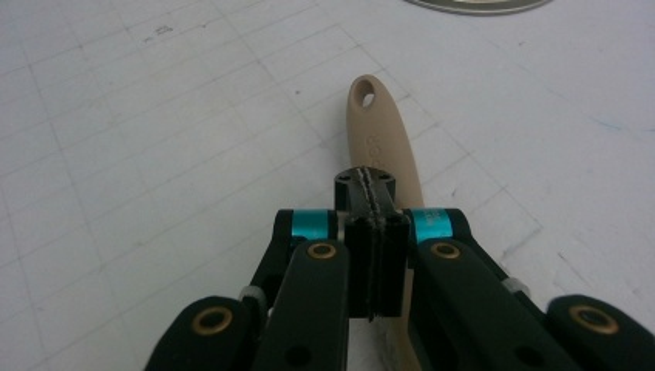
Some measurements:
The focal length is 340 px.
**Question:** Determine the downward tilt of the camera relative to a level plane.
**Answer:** About 63 deg.

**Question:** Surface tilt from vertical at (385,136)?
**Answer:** About 75 deg.

